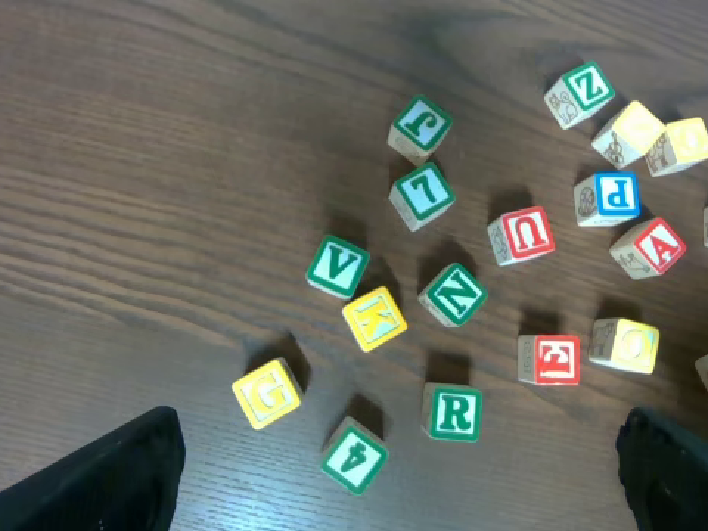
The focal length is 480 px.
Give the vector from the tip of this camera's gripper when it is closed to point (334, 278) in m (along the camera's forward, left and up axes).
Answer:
(0.195, 0.019, 0.026)

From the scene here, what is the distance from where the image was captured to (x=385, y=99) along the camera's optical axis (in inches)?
13.39

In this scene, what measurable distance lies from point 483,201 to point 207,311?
19.9 centimetres

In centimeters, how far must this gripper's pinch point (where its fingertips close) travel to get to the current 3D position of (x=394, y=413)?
22.3

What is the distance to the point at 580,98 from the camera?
314 mm

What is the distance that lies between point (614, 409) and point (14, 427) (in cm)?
38.0

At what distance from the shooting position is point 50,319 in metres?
0.311

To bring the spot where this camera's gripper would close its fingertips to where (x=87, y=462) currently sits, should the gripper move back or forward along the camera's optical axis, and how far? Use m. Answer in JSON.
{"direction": "back", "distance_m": 0.022}

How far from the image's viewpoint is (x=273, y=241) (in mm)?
322

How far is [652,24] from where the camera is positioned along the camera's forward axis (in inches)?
14.12

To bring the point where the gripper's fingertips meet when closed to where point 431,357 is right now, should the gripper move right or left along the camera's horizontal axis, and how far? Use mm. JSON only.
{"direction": "right", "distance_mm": 44}

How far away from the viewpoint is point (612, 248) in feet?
1.067

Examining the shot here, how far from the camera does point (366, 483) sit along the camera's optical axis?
273mm

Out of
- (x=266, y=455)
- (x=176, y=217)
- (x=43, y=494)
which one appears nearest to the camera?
(x=43, y=494)

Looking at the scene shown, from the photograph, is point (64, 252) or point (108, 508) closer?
point (108, 508)

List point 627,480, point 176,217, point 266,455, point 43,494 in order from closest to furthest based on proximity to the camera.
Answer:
point 43,494 → point 627,480 → point 266,455 → point 176,217

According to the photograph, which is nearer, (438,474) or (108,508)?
(108,508)

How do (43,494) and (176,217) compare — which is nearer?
(43,494)

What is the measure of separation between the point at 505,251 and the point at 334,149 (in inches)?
5.33

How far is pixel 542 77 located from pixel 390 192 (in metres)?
0.148

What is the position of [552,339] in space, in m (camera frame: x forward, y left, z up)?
(0.288, -0.124, -0.046)

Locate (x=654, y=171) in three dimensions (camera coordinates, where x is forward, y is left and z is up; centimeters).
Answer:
(33.4, -22.2, 7.0)

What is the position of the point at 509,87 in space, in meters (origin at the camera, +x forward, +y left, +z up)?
(0.345, -0.115, 0.132)

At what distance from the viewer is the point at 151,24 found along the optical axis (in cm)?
34.2

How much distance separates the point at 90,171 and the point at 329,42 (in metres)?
0.183

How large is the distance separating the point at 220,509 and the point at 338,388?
0.328 ft

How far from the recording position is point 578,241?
1.081 ft
